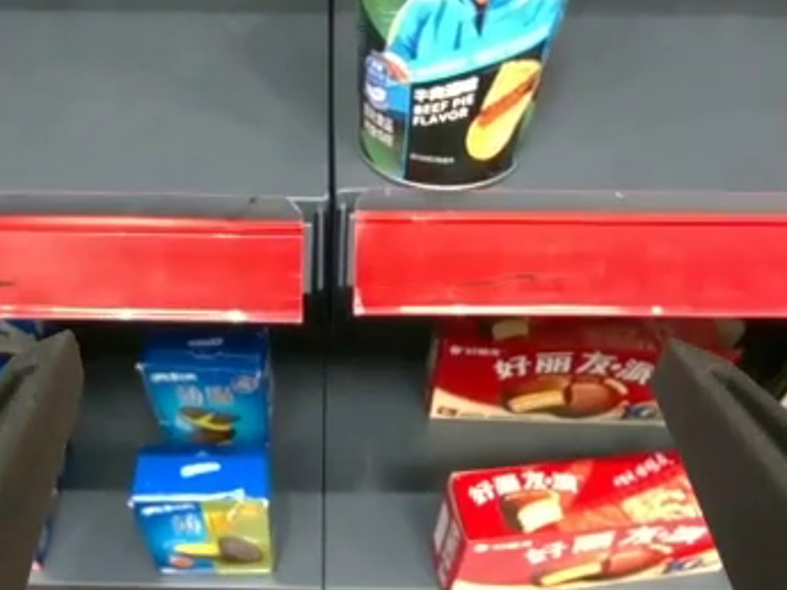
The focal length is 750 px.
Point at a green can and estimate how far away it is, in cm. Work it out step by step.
Pixel: (463, 76)
Endpoints: (360, 80), (541, 80)
Size in pixels = 541 - 360 = 181 px
Actual size ≈ 6.6 cm
Depth = focal length · actual size / size in pixels = 750 · 6.6 / 181 = 27.3 cm
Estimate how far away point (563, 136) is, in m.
0.319
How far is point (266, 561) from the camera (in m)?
0.621
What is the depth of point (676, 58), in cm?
35.1
